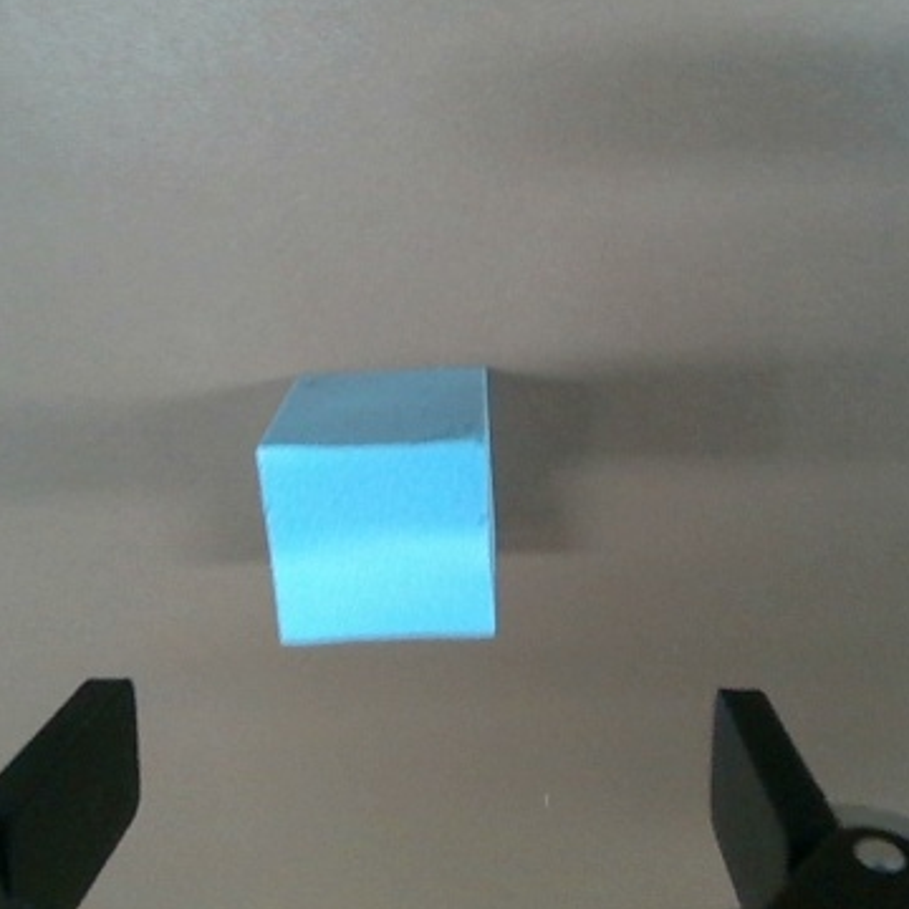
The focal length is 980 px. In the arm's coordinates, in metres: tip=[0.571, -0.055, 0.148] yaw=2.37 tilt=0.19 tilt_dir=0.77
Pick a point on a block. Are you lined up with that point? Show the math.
Block: pixel (382, 506)
Where the gripper would land: (449, 516)
Gap right in the image ≈ -0.017 m
Gap up in the image ≈ 0.003 m
Image right, in the arm's axes = (cos(yaw), sin(yaw)) = (cos(2.37), sin(2.37)) = (-0.717, 0.697)
Image up, in the arm's axes = (-sin(yaw), cos(yaw)) = (-0.697, -0.717)
Move = gap right × image right + gap up × image up = -0.017 × (-0.717, 0.697) + 0.003 × (-0.697, -0.717) = (0.010, -0.014) m
Target = tip + move = (0.571, -0.055) + (0.010, -0.014) = (0.581, -0.069) m
Length of the move = √(0.010² + (-0.014)²) = 0.017 m
Lined up (within 0.02 m)? 0.017 < 0.02, so yes
